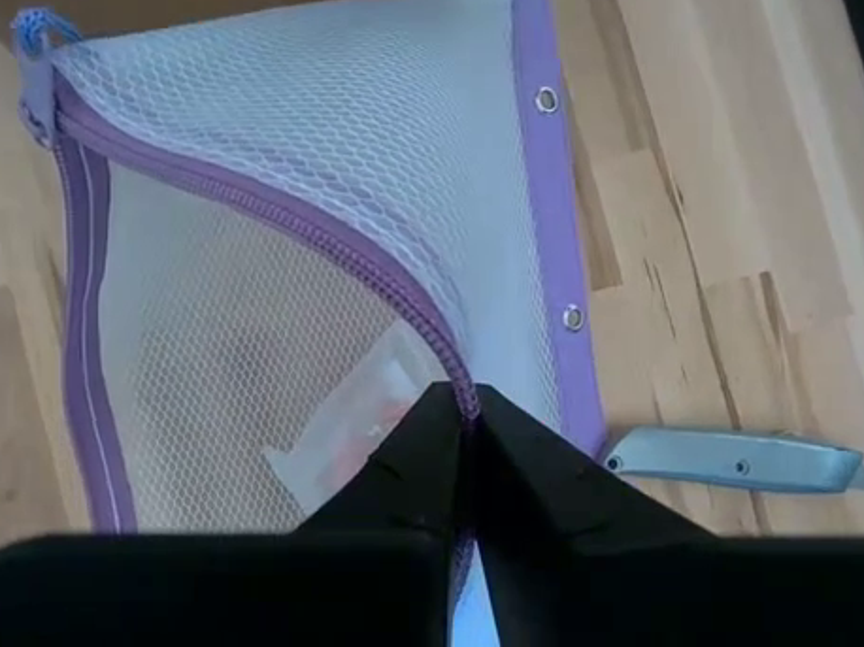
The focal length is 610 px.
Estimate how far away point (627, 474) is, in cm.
32.2
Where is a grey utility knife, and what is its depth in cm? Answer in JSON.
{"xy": [789, 464], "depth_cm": 32.1}
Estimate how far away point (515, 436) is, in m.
0.080
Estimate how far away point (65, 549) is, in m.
0.034
